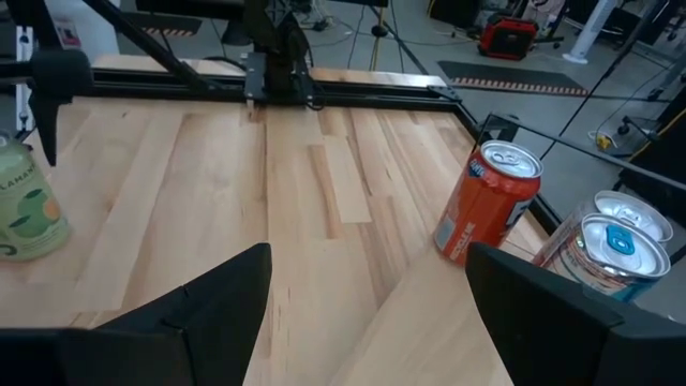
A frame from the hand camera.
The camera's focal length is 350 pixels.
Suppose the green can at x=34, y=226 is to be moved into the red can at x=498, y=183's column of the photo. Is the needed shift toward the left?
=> no
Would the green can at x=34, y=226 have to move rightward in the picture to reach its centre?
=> yes
